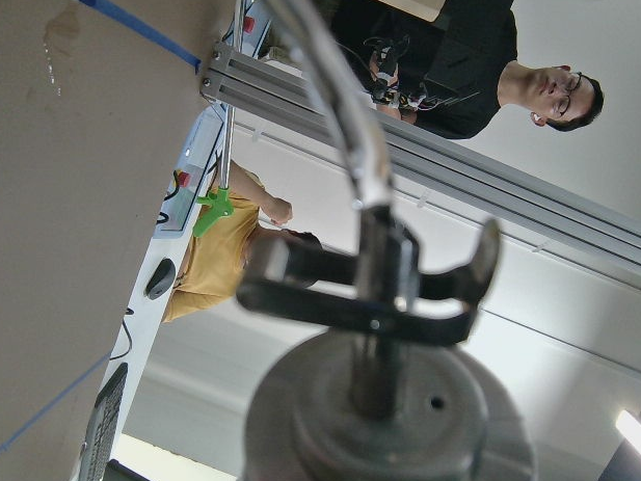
The nearer to the camera, of pixel 368,406 and pixel 54,222, is pixel 368,406.
A straight line from pixel 193,275 to pixel 409,356 would be 146 centimetres long.
Along the camera's viewing axis, pixel 180,28 is 46 centimetres out.
Pixel 480,260 sits 16 centimetres from the camera.
